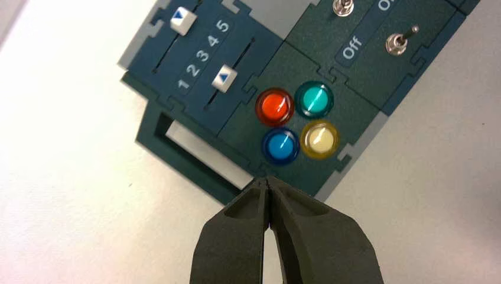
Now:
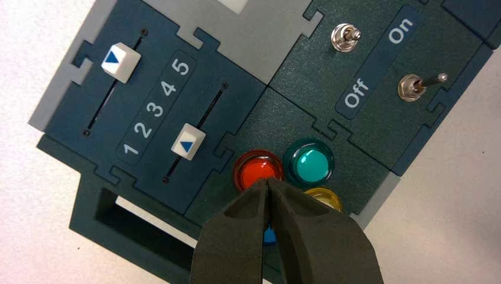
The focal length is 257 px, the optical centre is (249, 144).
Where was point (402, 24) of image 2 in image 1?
out of view
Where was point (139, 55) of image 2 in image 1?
[195, 17]
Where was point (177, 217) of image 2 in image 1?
[212, 137]
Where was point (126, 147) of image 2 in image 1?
[180, 82]
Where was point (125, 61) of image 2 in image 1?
[185, 21]
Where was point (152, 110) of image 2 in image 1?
[200, 56]
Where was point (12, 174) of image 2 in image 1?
[89, 121]
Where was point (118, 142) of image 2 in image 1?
[175, 78]
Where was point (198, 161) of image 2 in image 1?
[230, 94]
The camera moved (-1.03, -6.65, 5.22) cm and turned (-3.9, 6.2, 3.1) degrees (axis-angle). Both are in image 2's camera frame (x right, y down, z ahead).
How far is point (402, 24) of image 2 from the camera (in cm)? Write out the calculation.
Same point in image 1: out of view, so can't triangulate
Estimated depth ≈ 15.6 cm
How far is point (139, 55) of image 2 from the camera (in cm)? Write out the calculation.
Same point in image 1: (195, 17)
Lens distortion: small
Corrected for the turn = (195, 17) rotated by (3.9, -6.2, -3.1) degrees = (155, -6)
Parallax in y = -6 - 55 = -61 px
Pixels from centre = -6 - 144 = -150 px
Depth = (focal length × move down - pixels from centre × move ahead) / parallax = (257 × (-6.65) - (-150) × 5.22) / (-61) = (-1709.05 - (-783)) / (-61) = -926.05 / (-61) = 15.2 cm
